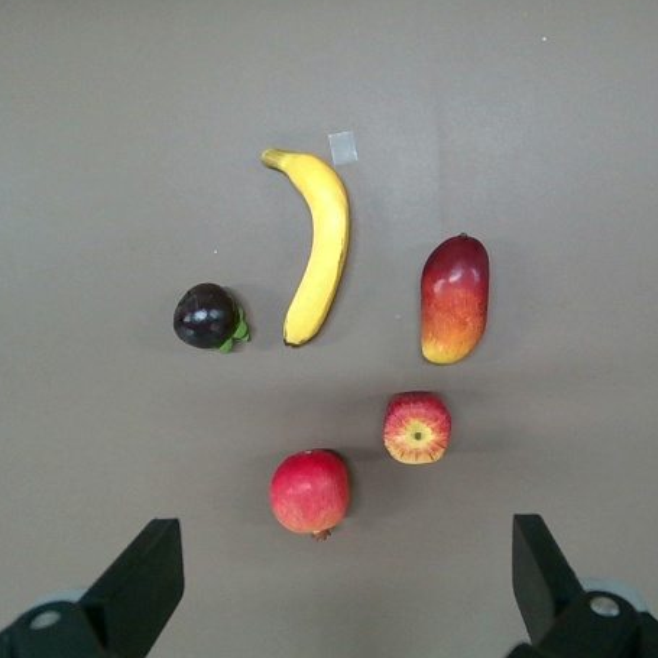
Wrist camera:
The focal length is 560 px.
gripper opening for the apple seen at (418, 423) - 61 mm
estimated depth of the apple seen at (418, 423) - 513 mm
